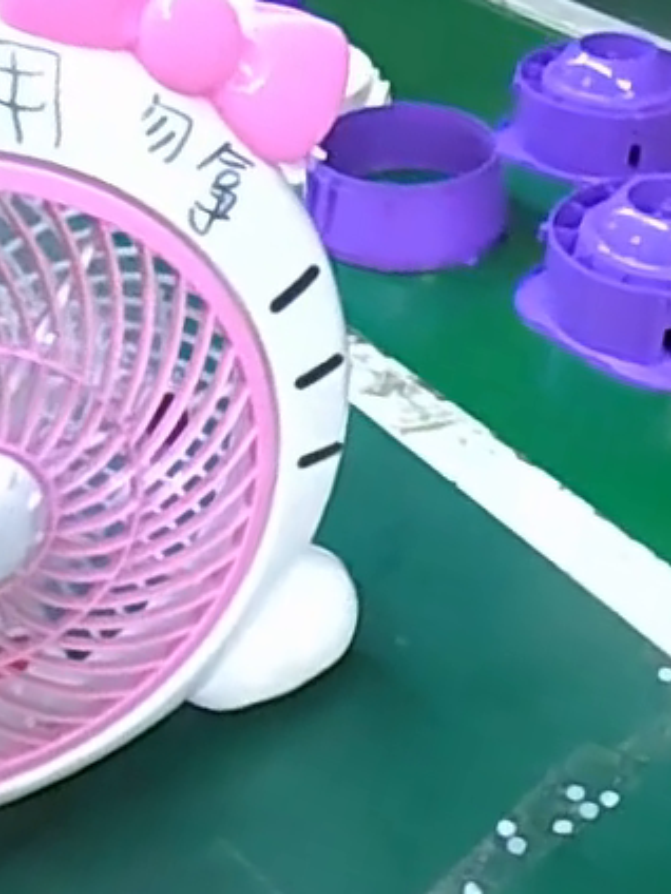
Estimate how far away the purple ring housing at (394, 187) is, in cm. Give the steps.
Edge pixels: (305, 193), (507, 193)
Real size ~ 12.5 cm
Size in pixels = 507 - 305 = 202 px
Focal length ~ 1210 px
Distance = focal length * real size / size in pixels = 1210 * 12.5 / 202 = 74.9 cm
